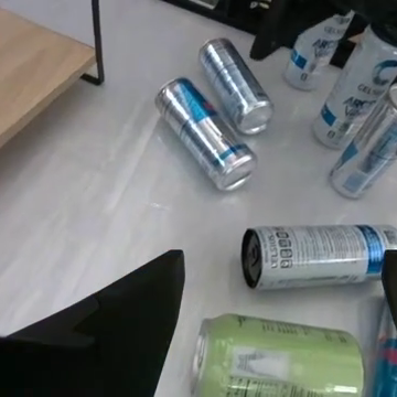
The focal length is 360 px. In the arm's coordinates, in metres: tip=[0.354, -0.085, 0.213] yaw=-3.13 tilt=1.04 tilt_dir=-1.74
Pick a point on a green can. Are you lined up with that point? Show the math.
Green can: at (272, 353)
Going straight down, the gripper lands at: (177, 393)
Gap right in the picture ≈ 0.054 m
Gap up in the picture ≈ 0.016 m
Picture right, in the arm's axes = (cos(yaw), sin(yaw)) = (cos(-3.13), sin(-3.13)) = (-1.000, -0.012)
Picture up, in the arm's axes = (-sin(yaw), cos(yaw)) = (0.012, -1.000)
Move = gap right · picture right + gap up · picture up = 0.054 · (-1.000, -0.012) + 0.016 · (0.012, -1.000) = (-0.054, -0.017) m
New position = tip + move = (0.354, -0.085) + (-0.054, -0.017) = (0.300, -0.102) m
Distance to move = √((-0.054)² + (-0.017)²) = 0.057 m
Lined up (within 0.02 m)? 0.057 ≥ 0.02, so no
